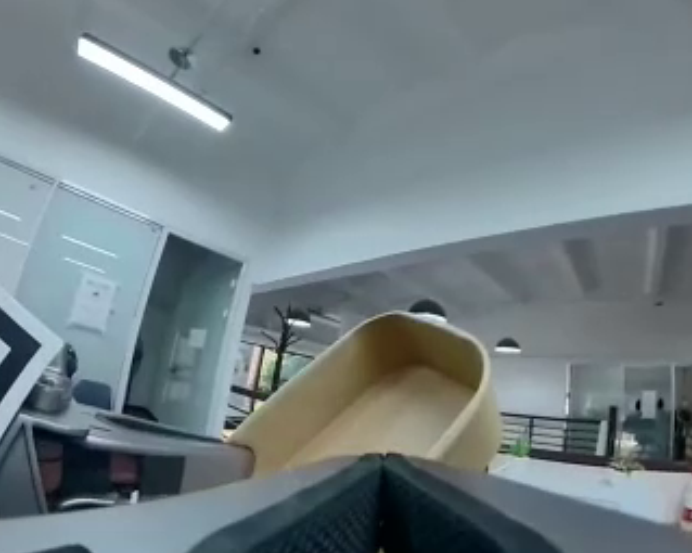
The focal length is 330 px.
Please report the distance between the lens and the spot at [569, 113]. [m]
1.63
How much extra depth does the spot at [146, 204] have over the spot at [346, 376], in m?
2.75
Estimate the depth separation of the spot at [146, 239] relative to the spot at [126, 439]. [m]
2.78
The spot at [549, 198] is how far from the camera, in m?
1.58
Given 2.3 m, is the spot at [554, 213] nearer the camera than that? Answer yes or no.
yes
